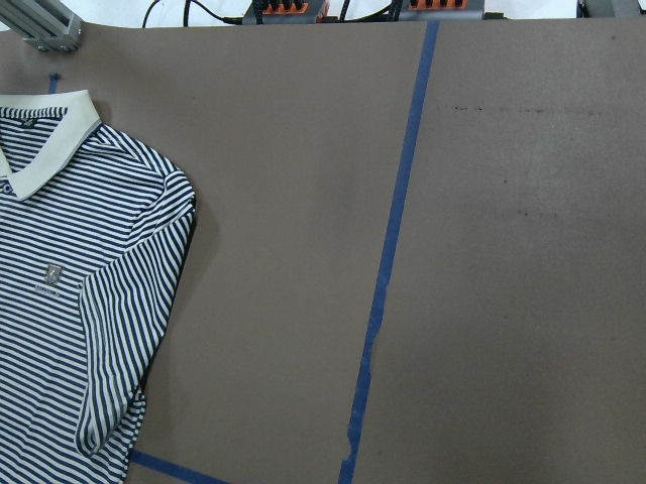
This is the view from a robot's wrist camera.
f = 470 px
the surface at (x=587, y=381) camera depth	0.302 m.
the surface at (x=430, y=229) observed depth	0.354 m.
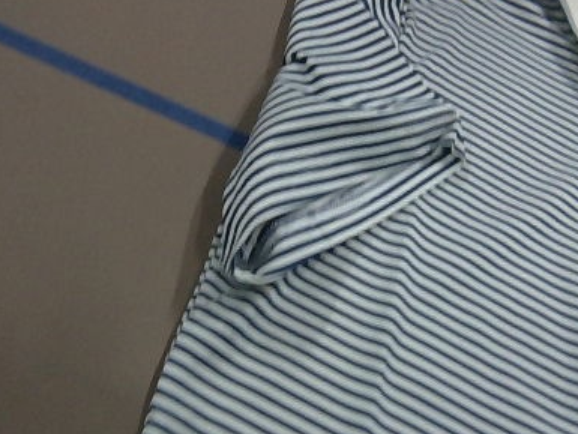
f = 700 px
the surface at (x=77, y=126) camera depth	0.313 m.
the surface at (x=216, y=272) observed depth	0.300 m.
